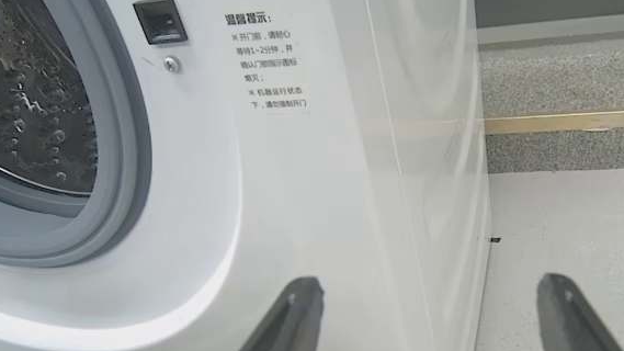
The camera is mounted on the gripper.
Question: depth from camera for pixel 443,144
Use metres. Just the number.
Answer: 0.457

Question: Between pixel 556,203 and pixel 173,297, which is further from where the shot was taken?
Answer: pixel 556,203

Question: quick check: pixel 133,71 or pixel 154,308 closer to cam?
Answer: pixel 133,71

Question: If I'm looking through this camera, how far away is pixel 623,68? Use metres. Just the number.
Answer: 0.940

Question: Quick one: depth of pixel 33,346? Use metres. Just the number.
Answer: 0.520

